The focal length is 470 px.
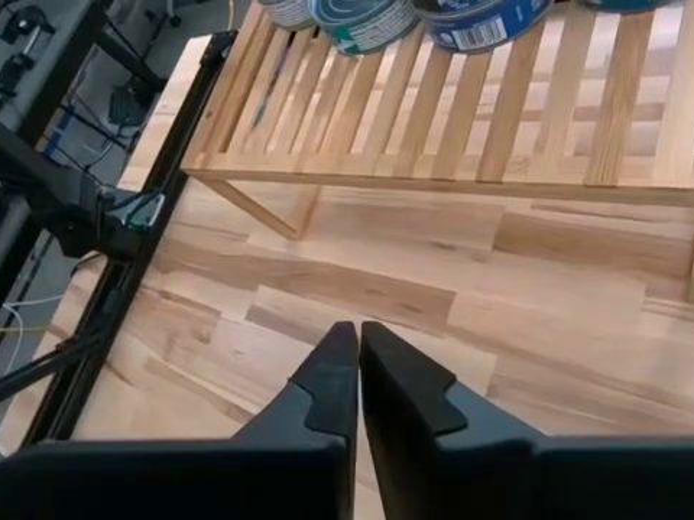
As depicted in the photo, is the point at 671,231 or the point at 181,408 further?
the point at 181,408

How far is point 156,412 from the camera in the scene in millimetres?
554

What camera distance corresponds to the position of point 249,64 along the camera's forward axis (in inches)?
16.44

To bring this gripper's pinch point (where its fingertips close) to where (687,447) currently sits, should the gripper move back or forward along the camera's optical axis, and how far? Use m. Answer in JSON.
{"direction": "back", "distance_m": 0.072}

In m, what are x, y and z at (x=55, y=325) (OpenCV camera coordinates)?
(-0.477, 0.108, 0.733)

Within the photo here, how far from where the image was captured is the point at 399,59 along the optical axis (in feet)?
1.077

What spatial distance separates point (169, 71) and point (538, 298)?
2719mm

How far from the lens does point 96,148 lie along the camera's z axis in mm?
2622

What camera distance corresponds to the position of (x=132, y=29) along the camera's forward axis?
288.6 cm

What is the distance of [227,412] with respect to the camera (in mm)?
502

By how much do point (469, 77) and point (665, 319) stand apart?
0.224 metres

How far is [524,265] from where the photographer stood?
40.8 centimetres

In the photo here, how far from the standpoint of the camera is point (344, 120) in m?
0.334

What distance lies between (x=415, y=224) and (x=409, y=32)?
0.630ft

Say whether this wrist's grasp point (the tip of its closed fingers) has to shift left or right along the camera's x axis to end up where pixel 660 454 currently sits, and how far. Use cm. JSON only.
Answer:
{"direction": "right", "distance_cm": 2.0}

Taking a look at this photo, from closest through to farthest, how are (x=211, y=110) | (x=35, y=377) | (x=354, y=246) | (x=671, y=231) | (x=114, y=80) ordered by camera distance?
(x=671, y=231), (x=211, y=110), (x=354, y=246), (x=35, y=377), (x=114, y=80)

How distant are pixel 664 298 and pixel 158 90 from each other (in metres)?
2.738

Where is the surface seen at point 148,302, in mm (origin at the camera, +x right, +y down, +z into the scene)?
(-279, 60, 639)

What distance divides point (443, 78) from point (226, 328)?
376mm

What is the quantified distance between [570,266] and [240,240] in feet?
1.237

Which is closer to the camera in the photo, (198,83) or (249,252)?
(249,252)

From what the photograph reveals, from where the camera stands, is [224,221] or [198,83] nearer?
[224,221]

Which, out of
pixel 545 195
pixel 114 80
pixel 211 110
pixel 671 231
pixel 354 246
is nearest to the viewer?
pixel 545 195

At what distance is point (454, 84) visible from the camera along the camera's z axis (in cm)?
30.9

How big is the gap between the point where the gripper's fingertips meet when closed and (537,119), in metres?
0.203

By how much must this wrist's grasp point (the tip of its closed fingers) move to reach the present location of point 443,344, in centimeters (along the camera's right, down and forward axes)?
(8.0, 5.5, 30.7)

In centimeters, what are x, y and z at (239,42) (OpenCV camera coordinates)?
(-10.2, -20.6, 43.6)
